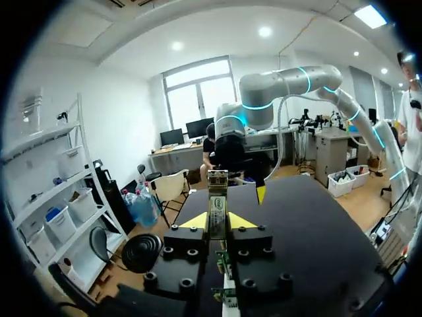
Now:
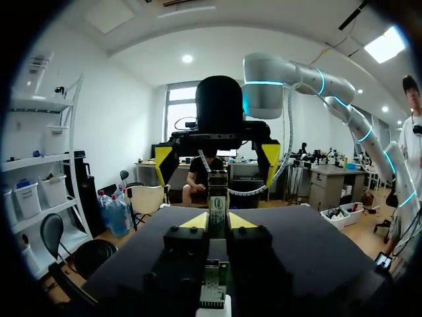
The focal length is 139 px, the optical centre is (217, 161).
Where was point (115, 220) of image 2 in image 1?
[143, 213]
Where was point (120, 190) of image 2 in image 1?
[141, 184]
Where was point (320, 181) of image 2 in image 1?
[325, 146]
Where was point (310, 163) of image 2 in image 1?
[313, 128]
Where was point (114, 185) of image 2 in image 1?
[134, 181]
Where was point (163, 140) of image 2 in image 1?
[170, 126]
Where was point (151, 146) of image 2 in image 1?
[160, 135]
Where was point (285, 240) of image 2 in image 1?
[288, 205]
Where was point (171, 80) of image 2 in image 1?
[165, 68]
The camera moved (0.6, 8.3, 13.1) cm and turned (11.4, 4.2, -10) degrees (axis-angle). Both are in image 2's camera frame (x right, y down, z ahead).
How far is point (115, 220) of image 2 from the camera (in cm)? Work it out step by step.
Match in image 1: (143, 213)
Lens distortion: too large to triangulate
Depth: about 121.0 cm
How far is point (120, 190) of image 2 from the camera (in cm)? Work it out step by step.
Match in image 1: (141, 184)
Lens distortion: too large to triangulate
Depth: about 163.2 cm
